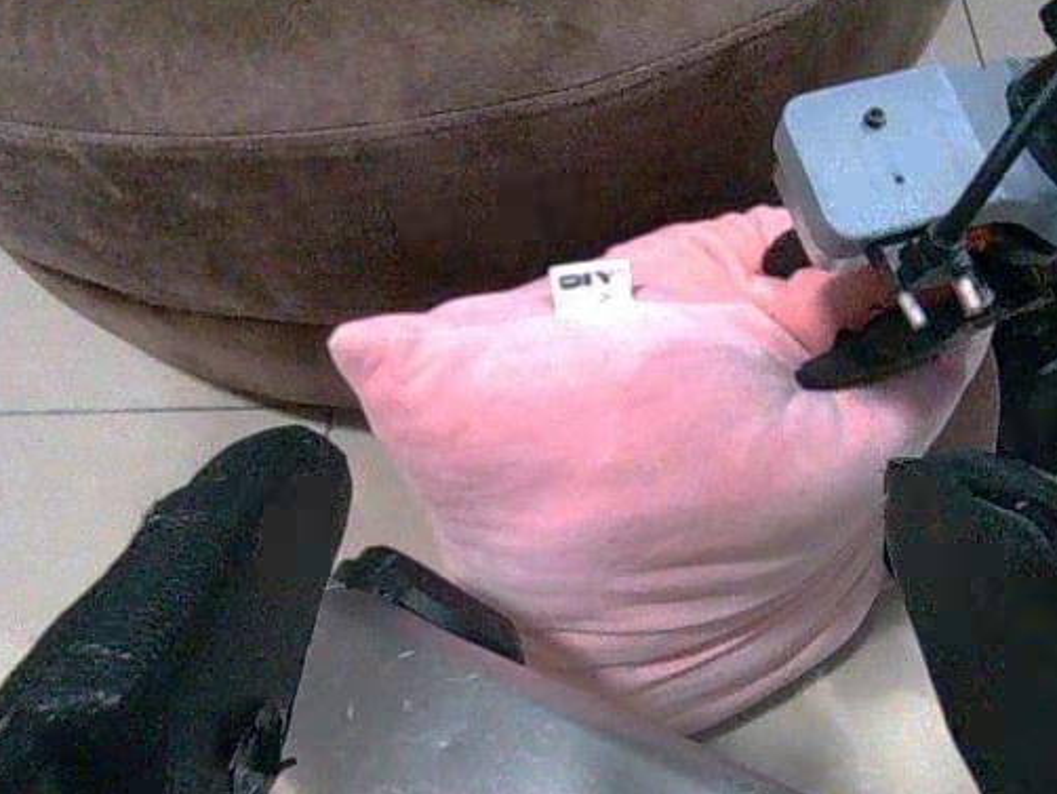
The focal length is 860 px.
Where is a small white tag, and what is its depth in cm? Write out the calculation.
Position in the image: (590, 287)
Edges: (552, 293), (633, 282)
Span in pixels = √((633 - 552)² + (293 - 282)²) = 82 px
Actual span ≈ 3.2 cm
Depth = focal length · actual span / span in pixels = 860 · 3.2 / 82 = 33.6 cm
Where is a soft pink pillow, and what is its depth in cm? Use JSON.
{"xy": [632, 481], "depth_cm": 33.9}
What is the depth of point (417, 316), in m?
0.330
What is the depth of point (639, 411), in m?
0.327
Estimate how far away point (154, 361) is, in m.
0.734
